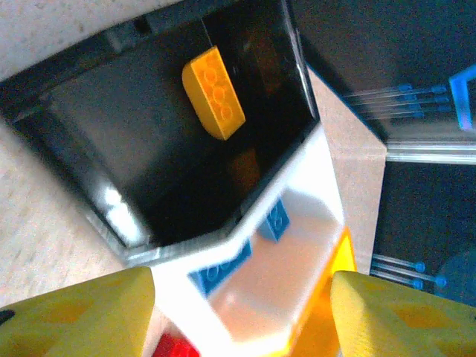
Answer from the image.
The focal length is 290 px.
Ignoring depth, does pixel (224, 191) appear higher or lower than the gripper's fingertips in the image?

Higher.

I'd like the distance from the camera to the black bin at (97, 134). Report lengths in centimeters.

18.4

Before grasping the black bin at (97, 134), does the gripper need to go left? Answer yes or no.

Yes.

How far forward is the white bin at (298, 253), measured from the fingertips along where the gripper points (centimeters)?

15.7

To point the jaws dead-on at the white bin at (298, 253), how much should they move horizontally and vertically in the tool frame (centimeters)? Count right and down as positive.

[5.6, 12.5]

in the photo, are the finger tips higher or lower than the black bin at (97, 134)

Lower.

